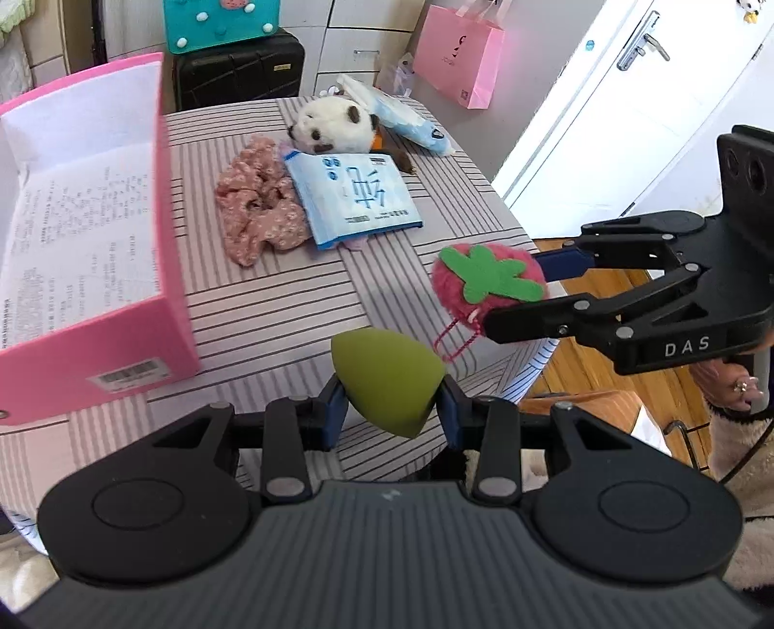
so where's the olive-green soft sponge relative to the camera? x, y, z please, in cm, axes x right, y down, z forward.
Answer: 0.0, 2.9, 13.3
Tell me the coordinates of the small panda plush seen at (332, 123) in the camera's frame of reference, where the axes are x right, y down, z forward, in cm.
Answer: -5.2, -15.8, 29.7
